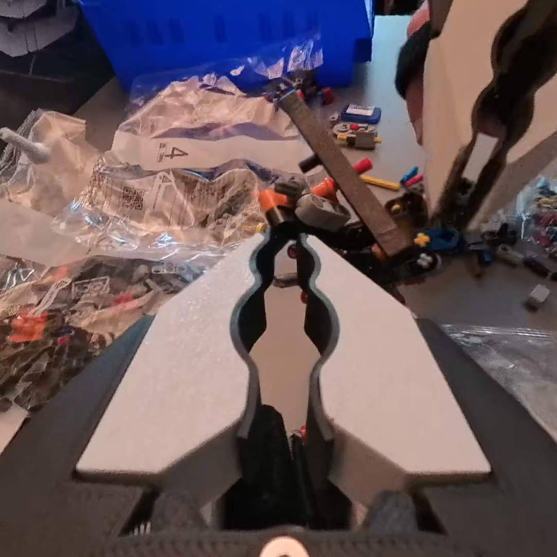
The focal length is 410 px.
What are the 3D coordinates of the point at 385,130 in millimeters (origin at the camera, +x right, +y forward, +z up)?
(101, 383, 139)

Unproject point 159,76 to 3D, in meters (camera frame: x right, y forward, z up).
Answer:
(-0.121, 0.430, 0.209)

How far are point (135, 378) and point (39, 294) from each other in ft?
0.794

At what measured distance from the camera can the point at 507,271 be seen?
0.871ft

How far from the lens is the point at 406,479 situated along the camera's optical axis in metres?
0.062

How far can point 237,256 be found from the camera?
11.7 centimetres

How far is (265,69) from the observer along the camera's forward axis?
40.5cm

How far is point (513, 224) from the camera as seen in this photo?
0.284m

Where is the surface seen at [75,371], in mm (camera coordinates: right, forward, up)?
(-114, 237, -52)

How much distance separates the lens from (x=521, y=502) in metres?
0.058

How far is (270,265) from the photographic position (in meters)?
0.131

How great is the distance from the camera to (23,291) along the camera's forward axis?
0.283 metres

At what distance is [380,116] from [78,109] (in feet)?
1.115

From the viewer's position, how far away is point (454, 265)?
274mm
